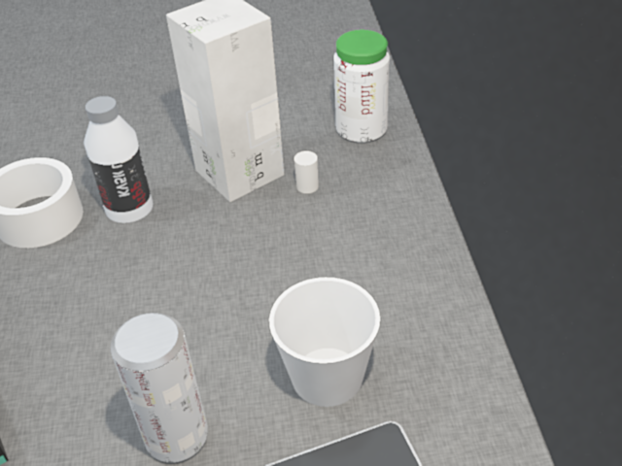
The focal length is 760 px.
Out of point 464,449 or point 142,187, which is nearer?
point 464,449

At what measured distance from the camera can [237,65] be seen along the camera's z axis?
0.76 m

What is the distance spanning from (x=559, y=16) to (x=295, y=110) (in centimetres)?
174.4

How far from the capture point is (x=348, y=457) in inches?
24.22

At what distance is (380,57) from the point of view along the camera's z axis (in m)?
0.86

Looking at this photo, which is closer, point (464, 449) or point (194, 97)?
point (464, 449)

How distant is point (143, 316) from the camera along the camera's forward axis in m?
0.57

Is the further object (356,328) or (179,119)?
(179,119)

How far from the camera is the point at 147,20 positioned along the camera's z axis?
118.3 centimetres

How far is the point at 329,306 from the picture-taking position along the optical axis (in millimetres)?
674

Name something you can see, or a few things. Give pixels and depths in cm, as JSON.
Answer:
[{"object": "box", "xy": [228, 93], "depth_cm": 77.6}, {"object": "bottle", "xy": [117, 162], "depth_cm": 79.0}, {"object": "can", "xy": [160, 385], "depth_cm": 55.3}]

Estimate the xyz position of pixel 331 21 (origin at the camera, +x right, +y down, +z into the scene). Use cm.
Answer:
(3.2, -32.3, 115.9)

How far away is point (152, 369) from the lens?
0.54m

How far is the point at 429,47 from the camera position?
232.4 cm

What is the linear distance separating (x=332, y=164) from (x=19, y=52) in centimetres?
53.5

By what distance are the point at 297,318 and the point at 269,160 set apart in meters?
0.25

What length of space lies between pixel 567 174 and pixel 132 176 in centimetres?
133.4

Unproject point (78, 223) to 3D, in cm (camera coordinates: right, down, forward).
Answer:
(-25.7, -1.0, 84.8)
